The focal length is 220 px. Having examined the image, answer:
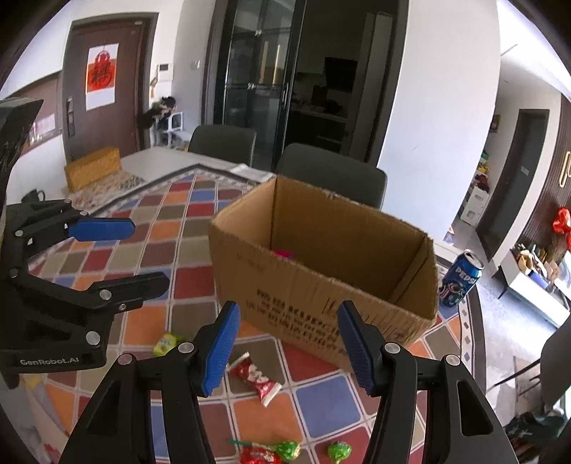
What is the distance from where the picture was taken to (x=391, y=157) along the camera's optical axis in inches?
44.67

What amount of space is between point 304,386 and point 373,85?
158.5 centimetres

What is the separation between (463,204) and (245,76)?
338.2 centimetres

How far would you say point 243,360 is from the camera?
234 millimetres

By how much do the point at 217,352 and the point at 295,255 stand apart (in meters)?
0.295

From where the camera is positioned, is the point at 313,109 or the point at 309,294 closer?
the point at 309,294

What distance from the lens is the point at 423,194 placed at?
3.749 feet

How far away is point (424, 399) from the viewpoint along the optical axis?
20.7 centimetres

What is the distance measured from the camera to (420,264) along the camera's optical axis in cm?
23.7

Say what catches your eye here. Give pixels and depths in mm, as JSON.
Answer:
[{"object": "blue can", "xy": [459, 279], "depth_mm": 305}]

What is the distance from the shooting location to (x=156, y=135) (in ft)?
5.772

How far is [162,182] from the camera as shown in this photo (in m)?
0.603

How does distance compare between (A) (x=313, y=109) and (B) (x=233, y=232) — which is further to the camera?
(A) (x=313, y=109)

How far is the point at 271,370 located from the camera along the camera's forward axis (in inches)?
9.45

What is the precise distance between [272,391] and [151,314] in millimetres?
202

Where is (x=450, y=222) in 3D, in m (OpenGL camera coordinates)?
(1.037, 0.153, -1.125)

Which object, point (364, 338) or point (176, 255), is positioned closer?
point (364, 338)

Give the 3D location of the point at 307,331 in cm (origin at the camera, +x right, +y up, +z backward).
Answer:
(2.0, -9.2, -22.5)
